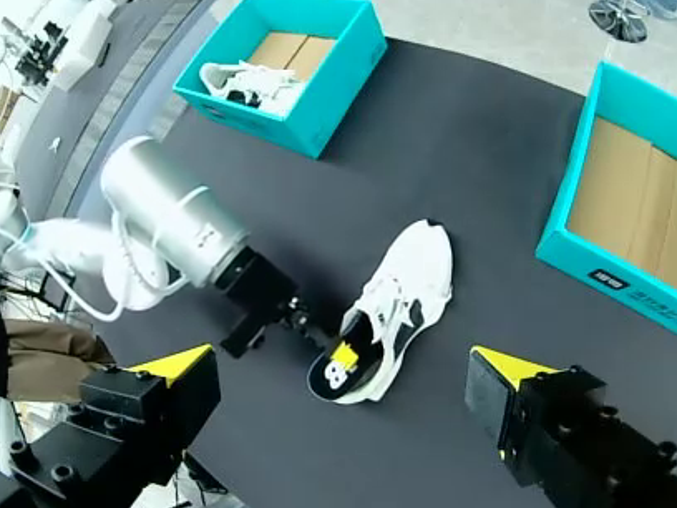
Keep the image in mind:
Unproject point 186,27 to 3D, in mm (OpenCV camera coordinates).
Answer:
(-598, -862, 1048)

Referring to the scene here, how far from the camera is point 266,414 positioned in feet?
1.864

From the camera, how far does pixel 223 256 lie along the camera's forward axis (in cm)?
40.4

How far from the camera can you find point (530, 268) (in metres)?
0.471

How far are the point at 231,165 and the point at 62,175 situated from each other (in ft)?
3.283

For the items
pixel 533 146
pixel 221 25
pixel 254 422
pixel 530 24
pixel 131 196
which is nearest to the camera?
pixel 131 196

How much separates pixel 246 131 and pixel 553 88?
0.641 meters

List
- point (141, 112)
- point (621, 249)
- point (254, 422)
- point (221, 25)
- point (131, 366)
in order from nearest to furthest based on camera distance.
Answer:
point (621, 249), point (254, 422), point (221, 25), point (131, 366), point (141, 112)

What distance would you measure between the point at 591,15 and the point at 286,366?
85.76 inches

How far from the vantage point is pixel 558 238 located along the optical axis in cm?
36.3

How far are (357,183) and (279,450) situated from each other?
0.497 metres

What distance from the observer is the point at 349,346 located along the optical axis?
0.454 m

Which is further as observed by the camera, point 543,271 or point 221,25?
point 221,25

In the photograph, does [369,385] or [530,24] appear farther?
[530,24]

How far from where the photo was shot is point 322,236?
1.973 feet

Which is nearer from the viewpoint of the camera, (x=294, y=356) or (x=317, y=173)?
(x=294, y=356)

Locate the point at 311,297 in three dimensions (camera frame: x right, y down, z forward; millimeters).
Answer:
(-46, 74, 585)

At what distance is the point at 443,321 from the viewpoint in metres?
0.503

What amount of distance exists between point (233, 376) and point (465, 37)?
1.797 metres

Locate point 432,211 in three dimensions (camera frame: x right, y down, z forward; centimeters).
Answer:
(15.0, -6.7, 54.3)

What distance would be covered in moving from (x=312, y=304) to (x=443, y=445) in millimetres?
316

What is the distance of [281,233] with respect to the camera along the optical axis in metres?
0.633

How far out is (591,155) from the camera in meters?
0.458
